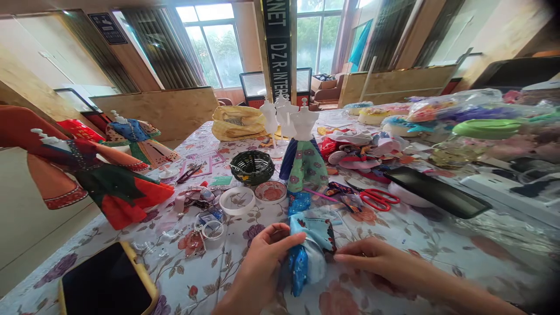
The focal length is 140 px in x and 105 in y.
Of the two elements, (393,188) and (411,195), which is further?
(393,188)

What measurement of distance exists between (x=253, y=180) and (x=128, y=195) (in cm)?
28.1

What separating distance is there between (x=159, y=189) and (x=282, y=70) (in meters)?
2.467

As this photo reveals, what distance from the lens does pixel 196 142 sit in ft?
2.433

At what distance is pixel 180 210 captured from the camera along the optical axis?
34.0 centimetres

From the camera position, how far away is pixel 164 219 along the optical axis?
32.2 centimetres

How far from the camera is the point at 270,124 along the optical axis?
432 mm

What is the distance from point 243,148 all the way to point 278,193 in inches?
14.14

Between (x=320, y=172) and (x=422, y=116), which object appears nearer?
(x=320, y=172)

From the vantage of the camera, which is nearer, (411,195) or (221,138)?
(411,195)

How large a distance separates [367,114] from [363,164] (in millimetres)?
527

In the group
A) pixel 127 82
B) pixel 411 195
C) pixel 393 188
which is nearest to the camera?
pixel 411 195

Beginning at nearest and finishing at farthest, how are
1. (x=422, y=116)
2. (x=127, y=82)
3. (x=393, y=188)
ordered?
(x=393, y=188) < (x=422, y=116) < (x=127, y=82)

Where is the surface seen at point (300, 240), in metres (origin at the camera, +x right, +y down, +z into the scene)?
(0.037, 0.152, 0.198)

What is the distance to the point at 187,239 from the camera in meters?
0.275

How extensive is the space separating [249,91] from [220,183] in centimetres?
294.4

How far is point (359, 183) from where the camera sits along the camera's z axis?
370 mm

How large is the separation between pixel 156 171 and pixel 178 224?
0.332 m

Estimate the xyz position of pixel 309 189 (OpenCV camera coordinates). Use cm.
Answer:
(9.1, 10.2, 36.6)

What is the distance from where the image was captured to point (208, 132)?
2.800ft

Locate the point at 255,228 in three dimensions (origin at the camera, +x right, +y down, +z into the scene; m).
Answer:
(-0.038, 0.185, 0.282)

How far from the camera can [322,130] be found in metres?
0.701

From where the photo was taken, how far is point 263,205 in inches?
13.06
